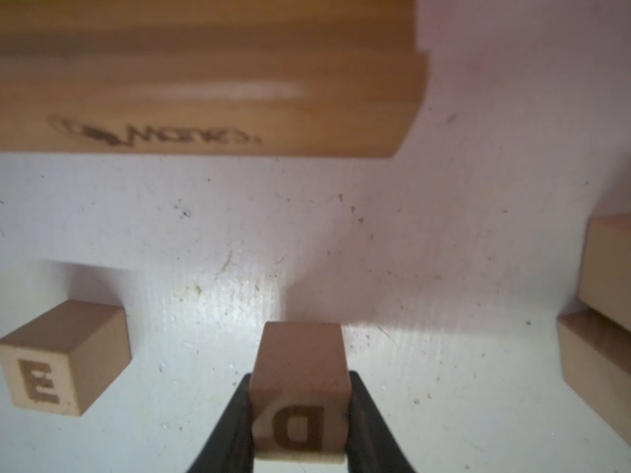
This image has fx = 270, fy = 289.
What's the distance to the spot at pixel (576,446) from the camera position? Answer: 4.9 inches.
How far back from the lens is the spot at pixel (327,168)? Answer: 3.9 inches.
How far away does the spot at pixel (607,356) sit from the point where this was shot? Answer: 3.5 inches.
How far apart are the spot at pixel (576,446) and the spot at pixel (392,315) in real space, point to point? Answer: 4.1 inches.
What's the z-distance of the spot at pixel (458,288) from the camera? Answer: 4.3 inches.
